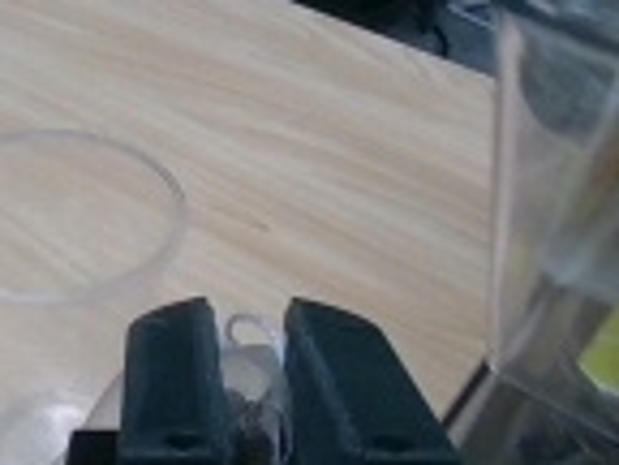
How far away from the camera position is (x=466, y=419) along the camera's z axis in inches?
7.49

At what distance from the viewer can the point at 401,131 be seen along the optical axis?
467 mm

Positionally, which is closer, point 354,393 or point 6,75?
point 354,393

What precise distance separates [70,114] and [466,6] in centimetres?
177.0

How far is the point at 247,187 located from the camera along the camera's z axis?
41.2 centimetres

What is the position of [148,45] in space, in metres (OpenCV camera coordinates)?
(-0.087, -0.099, 0.504)

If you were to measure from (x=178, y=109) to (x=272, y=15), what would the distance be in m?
0.122

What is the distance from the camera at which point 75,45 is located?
49.3 centimetres

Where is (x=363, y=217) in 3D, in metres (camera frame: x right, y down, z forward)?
(0.021, -0.005, 0.406)

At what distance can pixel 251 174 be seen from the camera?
42.0 centimetres

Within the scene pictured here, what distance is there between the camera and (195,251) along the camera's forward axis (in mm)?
370

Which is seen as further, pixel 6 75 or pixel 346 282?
pixel 6 75

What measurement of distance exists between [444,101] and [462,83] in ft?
0.073

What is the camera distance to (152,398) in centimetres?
8.7

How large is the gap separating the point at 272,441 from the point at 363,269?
10.76 inches

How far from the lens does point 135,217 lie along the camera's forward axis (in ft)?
0.833

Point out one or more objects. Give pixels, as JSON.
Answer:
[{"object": "clear cup", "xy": [40, 286]}]
